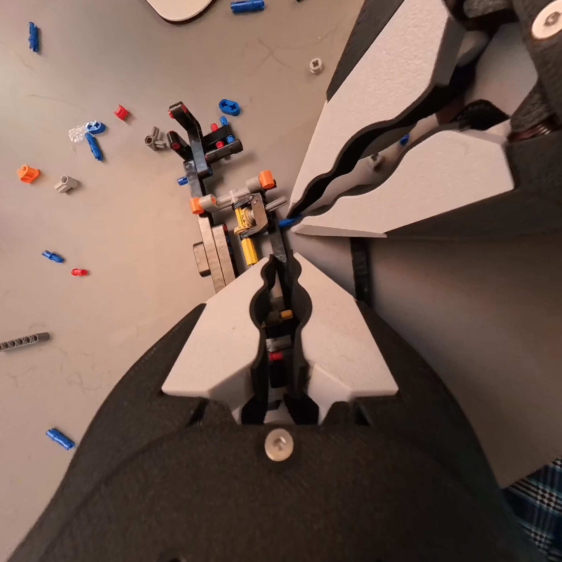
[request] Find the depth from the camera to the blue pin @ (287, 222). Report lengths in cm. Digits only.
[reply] 14.9
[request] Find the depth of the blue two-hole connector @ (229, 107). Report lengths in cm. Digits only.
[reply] 16.4
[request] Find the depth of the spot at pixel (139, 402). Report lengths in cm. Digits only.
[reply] 6.1
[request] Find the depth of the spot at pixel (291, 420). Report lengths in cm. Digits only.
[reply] 15.0
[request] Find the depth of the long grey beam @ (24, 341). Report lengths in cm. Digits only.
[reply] 19.1
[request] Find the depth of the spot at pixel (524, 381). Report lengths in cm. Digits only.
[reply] 12.3
